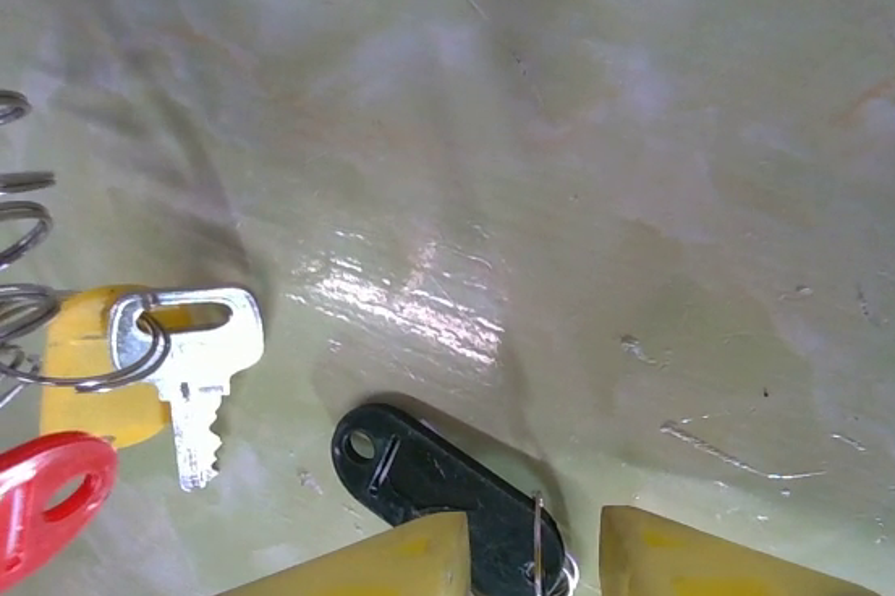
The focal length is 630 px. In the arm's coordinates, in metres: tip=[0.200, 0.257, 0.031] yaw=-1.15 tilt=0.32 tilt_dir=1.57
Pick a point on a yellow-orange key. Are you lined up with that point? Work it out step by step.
Yellow-orange key: at (127, 413)
Where the gripper would land: (566, 465)
Error right in the image ≈ -0.077 m
Error up in the image ≈ 0.009 m
Image right, in the arm's axes = (cos(yaw), sin(yaw)) = (cos(-1.15), sin(-1.15)) = (0.408, -0.913)
Image up, in the arm's axes = (-sin(yaw), cos(yaw)) = (0.913, 0.408)
Move = error right · image right + error up · image up = -0.077 · (0.408, -0.913) + 0.009 · (0.913, 0.408) = (-0.023, 0.074) m
Target = tip + move = (0.200, 0.257) + (-0.023, 0.074) = (0.177, 0.331) m
Length of the move = √((-0.023)² + 0.074²) = 0.077 m
Lined up (within 0.02 m)? 0.077 ≥ 0.02, so no
